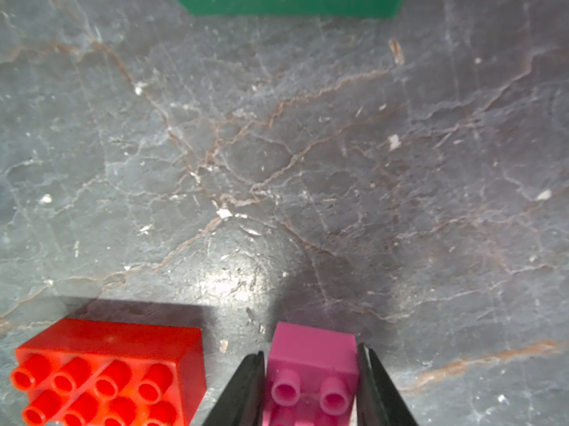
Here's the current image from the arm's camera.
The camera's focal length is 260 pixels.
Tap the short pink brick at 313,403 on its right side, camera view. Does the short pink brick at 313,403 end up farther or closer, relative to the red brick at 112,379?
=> closer
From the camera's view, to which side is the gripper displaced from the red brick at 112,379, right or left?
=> right
